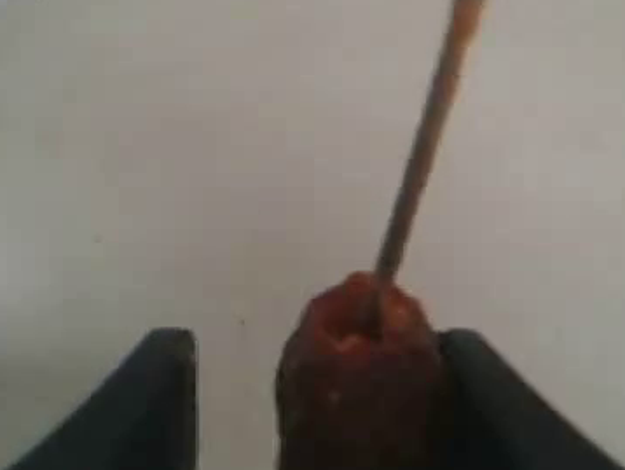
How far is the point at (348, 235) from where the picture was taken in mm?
344

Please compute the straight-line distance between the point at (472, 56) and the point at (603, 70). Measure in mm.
53

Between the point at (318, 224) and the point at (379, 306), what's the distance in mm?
247

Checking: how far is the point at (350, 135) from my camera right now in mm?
345

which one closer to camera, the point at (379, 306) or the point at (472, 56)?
point at (379, 306)

